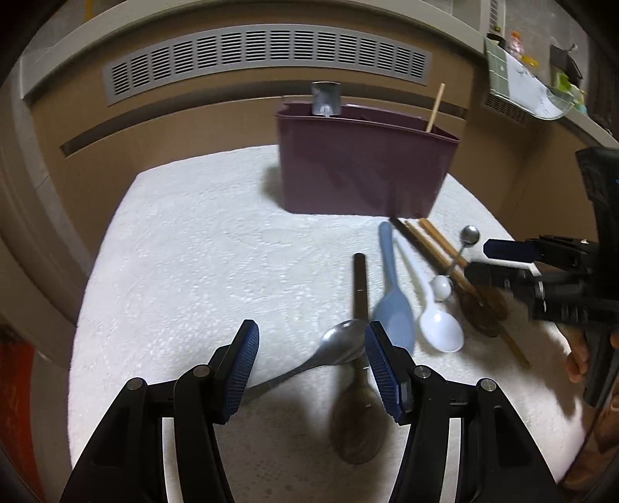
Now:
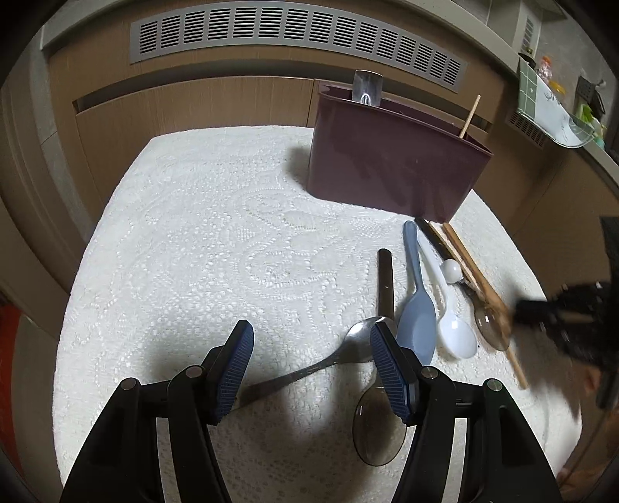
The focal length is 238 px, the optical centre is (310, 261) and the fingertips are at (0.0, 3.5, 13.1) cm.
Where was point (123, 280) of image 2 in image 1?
[121, 309]
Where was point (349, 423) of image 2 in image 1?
[327, 425]
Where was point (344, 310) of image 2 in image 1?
[319, 316]
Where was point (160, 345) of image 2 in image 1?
[157, 363]
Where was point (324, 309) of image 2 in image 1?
[300, 318]
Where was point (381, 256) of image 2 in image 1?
[355, 260]
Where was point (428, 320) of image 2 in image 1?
[403, 319]
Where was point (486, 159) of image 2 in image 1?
[455, 148]
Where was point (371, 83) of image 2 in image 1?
[329, 93]
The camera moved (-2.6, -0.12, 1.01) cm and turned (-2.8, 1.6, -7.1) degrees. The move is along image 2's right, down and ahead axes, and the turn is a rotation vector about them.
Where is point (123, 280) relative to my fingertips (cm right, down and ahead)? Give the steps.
In image 1: (121, 309)
Lens distortion: too large to triangulate
Estimated depth ~ 14.1 cm
Right of the camera ~ -14.4 cm
Down from the camera ~ 1.4 cm
From the fingertips = (right, down, depth) - fingertips = (-14.4, 1.4, 14.1) - (0.0, 3.5, 13.1) = (-14.4, -2.1, 1.0) cm
Between the fingers? no
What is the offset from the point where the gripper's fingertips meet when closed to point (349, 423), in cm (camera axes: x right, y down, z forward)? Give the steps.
In image 1: (327, 425)
Lens distortion: too large to triangulate
Estimated depth ~ 11.2 cm
Right of the camera ~ 2.2 cm
Down from the camera ~ 9.3 cm
From the fingertips = (right, down, depth) - fingertips = (2.2, 9.3, 11.2) - (0.0, 3.5, 13.1) = (2.2, 5.8, -1.9) cm
Between the fingers? no
